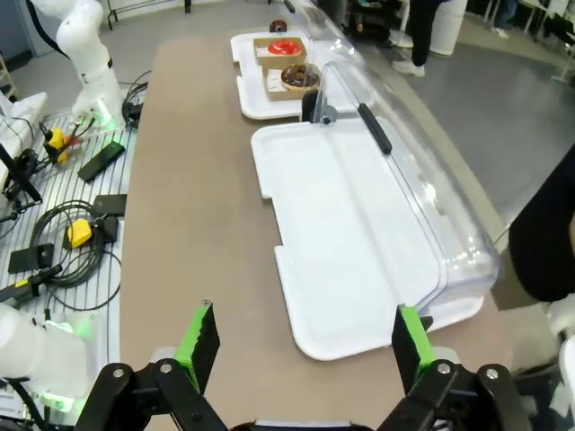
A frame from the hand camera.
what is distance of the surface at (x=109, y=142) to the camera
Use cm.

The range from the camera to the surface at (x=109, y=142) is 86.5 centimeters.

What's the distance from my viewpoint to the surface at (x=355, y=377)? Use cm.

The distance from the camera to the surface at (x=355, y=377) is 40.2 centimeters.

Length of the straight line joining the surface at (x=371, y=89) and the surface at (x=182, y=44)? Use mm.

The Euclidean distance from the surface at (x=371, y=89) to the surface at (x=182, y=44) measures 776 millimeters.

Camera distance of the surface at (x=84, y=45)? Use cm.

The range from the camera to the surface at (x=84, y=45) is 65.6 centimeters.

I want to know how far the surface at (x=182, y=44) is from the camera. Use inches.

The surface at (x=182, y=44) appears at a camera distance of 36.8 inches.

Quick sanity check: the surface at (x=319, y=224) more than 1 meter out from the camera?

no

